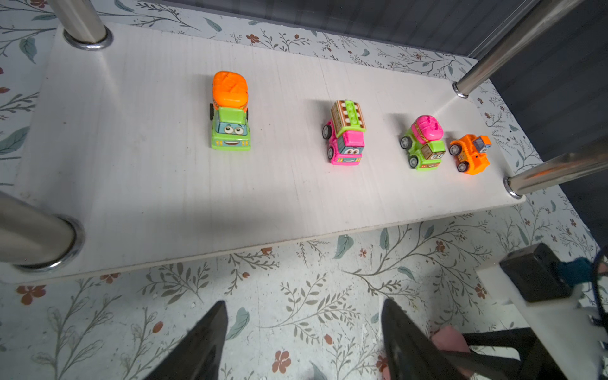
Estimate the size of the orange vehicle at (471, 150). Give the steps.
Real span: about 4.4 cm
Opposite edges: (465, 136), (481, 172)
Span in pixels = sqrt((481 - 465)^2 + (172 - 136)^2) = 39 px
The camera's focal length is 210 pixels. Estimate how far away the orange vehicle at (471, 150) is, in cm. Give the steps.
Distance = focal length * real span / span in pixels = 210 * 4.4 / 39 = 23.7 cm
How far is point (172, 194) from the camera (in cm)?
15.1
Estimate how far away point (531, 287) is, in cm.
15.6
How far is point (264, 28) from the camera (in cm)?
34.7
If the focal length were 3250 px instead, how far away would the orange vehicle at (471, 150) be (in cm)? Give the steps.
Distance = focal length * real span / span in pixels = 3250 * 4.4 / 39 = 366.7 cm
